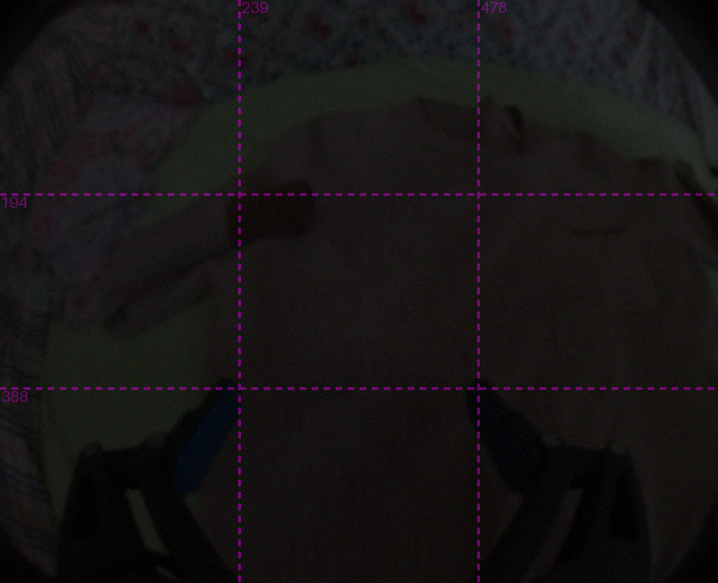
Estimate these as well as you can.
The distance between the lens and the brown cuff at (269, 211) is 7.9 inches.
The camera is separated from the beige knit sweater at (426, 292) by 6.6 inches.
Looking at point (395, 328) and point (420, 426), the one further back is point (395, 328).
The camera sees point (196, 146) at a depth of 12.8 inches.
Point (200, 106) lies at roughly 13.8 inches from the camera.
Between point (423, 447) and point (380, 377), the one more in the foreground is point (423, 447).
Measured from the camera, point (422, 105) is 10.1 inches away.
